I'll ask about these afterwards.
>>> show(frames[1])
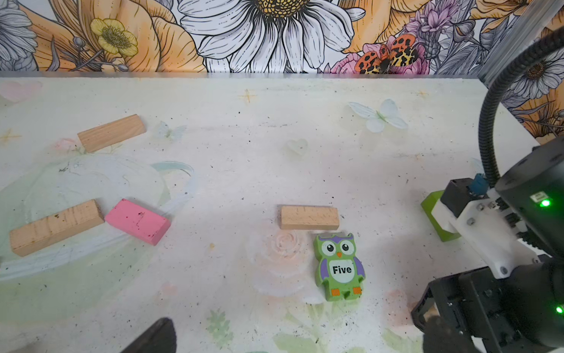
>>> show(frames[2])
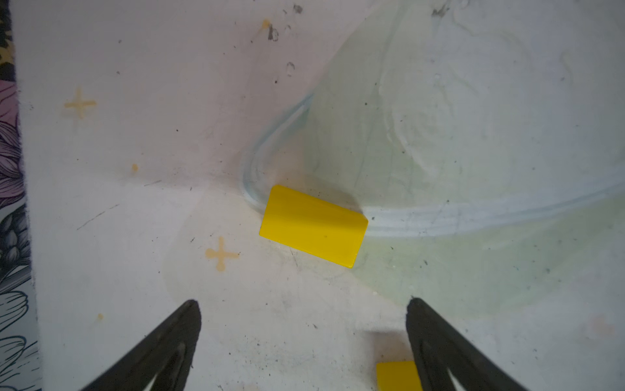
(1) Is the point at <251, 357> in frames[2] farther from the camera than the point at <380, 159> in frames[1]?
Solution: no
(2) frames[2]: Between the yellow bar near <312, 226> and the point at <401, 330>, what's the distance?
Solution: ~95 millimeters
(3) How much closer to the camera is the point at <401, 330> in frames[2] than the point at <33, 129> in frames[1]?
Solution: 228 millimeters
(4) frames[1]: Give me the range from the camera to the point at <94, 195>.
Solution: ~330 millimeters
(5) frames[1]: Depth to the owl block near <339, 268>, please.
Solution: ~284 millimeters
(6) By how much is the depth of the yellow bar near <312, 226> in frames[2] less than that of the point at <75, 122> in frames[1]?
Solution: 262 millimeters
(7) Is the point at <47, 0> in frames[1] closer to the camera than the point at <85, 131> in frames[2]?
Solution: no
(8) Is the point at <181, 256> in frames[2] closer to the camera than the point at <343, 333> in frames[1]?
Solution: yes
